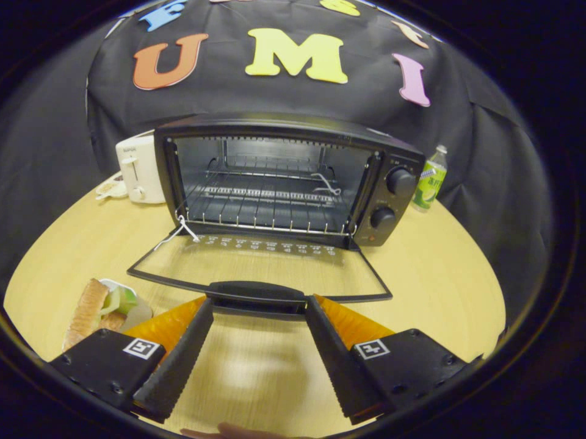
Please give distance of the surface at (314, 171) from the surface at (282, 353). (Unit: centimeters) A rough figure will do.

approx. 42cm

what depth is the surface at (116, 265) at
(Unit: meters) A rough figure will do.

approx. 0.21m

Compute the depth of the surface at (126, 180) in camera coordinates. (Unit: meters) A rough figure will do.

approx. 0.30m

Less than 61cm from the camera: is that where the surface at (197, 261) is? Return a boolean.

true

